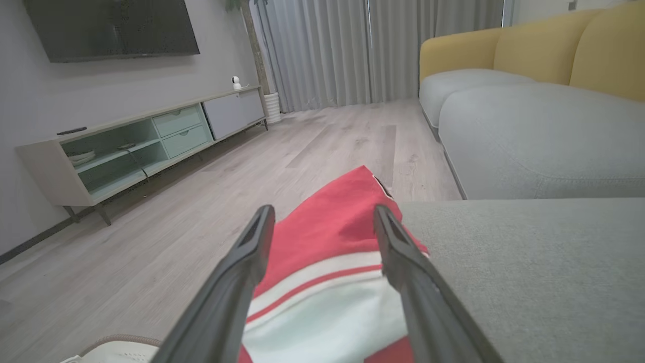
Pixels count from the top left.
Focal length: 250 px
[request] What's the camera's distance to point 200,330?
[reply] Roughly 2 inches
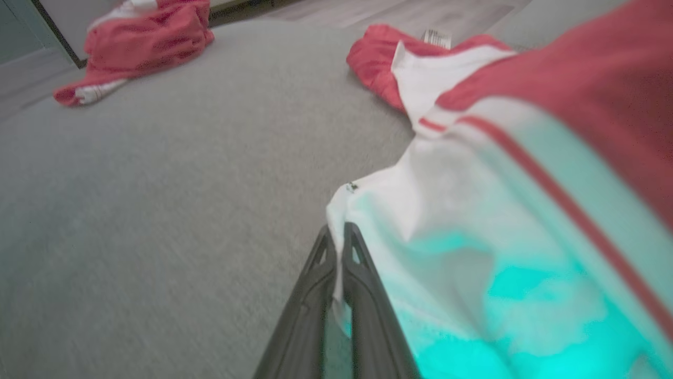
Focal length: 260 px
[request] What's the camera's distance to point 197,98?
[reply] Roughly 10 inches
